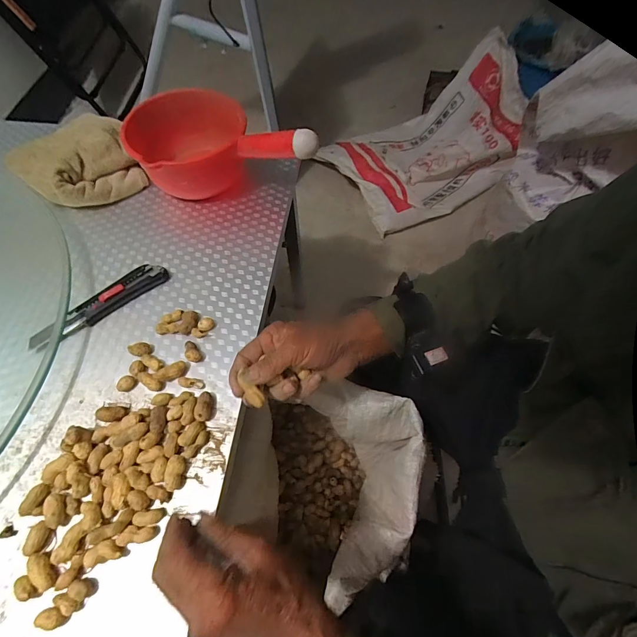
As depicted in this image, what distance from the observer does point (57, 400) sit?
39.9 centimetres

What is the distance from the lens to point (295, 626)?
0.253 meters

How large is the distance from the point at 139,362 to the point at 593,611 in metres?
0.454

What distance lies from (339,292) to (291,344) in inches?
31.28

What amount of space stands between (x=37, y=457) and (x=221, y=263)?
0.301 meters

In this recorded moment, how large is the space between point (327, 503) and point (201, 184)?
1.818 ft

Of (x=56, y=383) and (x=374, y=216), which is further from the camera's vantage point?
(x=374, y=216)

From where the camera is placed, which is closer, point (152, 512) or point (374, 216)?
point (152, 512)

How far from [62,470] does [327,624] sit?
293 millimetres

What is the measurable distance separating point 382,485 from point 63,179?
0.630m

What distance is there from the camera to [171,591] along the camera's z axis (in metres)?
0.253

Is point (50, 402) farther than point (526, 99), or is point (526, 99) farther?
point (526, 99)

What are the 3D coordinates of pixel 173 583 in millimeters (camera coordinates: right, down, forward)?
(-104, 190, 250)

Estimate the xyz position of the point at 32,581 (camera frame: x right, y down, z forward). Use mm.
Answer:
(-255, 234, 310)

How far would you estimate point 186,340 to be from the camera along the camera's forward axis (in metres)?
0.430

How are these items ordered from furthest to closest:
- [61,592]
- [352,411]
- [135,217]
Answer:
[135,217], [352,411], [61,592]

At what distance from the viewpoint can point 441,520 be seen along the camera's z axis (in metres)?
0.541

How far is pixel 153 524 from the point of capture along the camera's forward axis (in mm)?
337

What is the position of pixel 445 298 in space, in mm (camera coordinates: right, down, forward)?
(136, -21, 374)

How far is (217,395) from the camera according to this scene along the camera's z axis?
0.397 meters

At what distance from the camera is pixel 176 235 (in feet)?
1.686

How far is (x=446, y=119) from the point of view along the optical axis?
55.65 inches

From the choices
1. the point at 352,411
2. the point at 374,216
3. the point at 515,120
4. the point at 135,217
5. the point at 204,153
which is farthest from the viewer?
the point at 515,120
